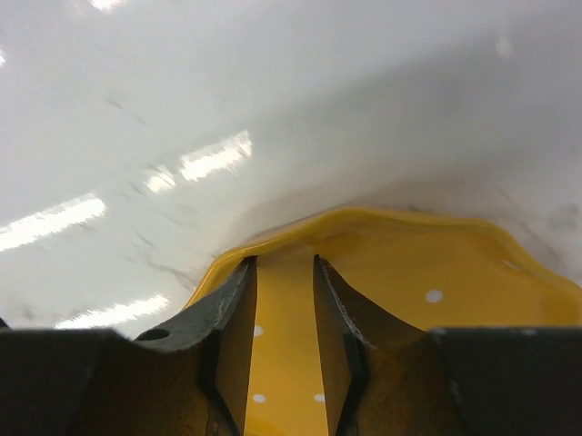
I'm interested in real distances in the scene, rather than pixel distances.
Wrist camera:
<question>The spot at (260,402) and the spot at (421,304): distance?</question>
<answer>9.9 centimetres</answer>
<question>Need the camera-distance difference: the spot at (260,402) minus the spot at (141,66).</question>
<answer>5.6 centimetres</answer>
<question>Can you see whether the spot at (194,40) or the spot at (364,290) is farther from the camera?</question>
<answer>the spot at (364,290)</answer>
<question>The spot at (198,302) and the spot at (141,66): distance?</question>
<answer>9.1 centimetres</answer>
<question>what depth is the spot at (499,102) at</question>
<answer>12.8 centimetres</answer>
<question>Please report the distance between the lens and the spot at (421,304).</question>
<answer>15.7 centimetres</answer>
